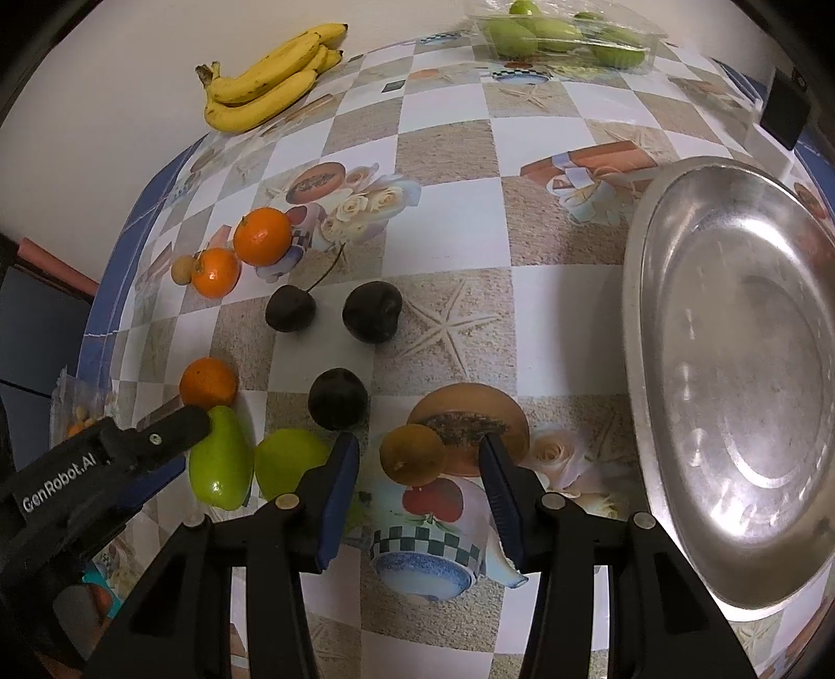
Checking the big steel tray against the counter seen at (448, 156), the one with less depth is the big steel tray.
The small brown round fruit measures 0.025 metres across.
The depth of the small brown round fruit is 0.113 metres.
